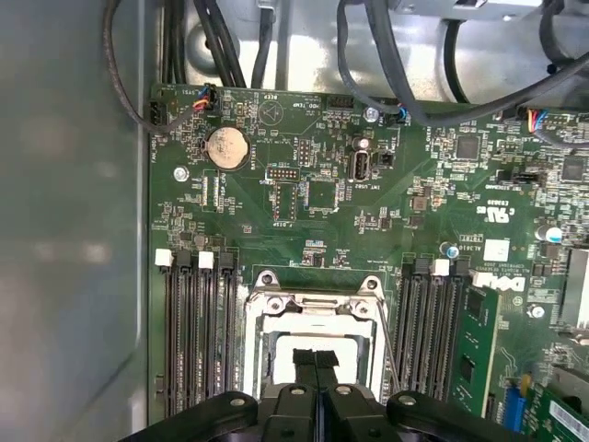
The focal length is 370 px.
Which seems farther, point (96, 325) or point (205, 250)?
point (205, 250)

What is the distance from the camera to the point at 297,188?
0.190m

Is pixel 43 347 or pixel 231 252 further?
pixel 231 252

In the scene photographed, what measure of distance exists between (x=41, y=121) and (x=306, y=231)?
0.405 ft

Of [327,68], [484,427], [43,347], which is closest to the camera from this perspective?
[484,427]

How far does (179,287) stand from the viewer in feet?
0.637

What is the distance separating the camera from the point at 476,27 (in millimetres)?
195

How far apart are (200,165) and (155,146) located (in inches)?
0.96

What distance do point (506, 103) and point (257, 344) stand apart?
7.01 inches

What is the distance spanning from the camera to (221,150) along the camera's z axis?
180mm

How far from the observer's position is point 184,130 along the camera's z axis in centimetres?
18.5

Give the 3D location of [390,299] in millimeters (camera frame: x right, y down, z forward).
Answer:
(53, 41, 199)

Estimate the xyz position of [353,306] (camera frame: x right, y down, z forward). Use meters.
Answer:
(0.032, 0.043, 0.193)

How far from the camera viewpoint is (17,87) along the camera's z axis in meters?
0.097

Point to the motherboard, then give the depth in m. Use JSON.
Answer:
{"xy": [275, 229], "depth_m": 0.193}

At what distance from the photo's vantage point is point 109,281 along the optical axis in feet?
0.513

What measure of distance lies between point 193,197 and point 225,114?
0.149ft

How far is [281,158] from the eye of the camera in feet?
0.617
